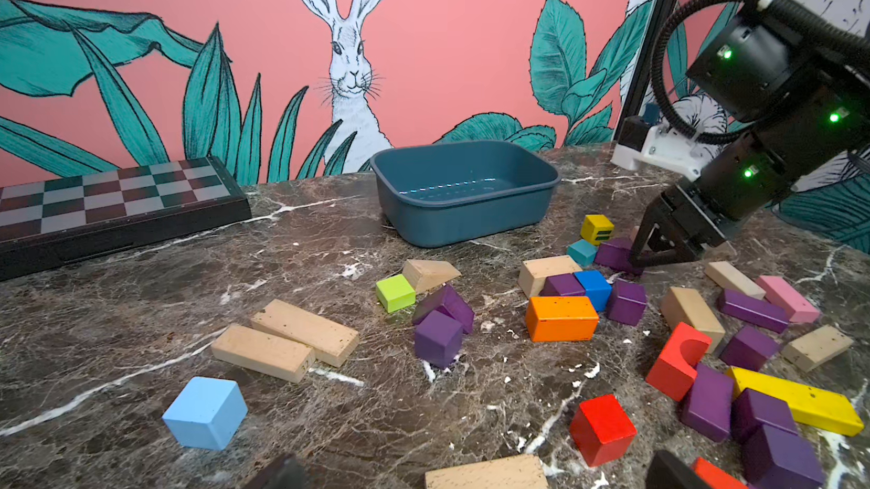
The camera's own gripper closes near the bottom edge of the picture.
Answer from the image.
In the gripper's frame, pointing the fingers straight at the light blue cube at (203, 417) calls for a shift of 16.2 centimeters to the left and 8.3 centimeters down.
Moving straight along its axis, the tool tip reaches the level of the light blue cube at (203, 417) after 9.0 centimeters.
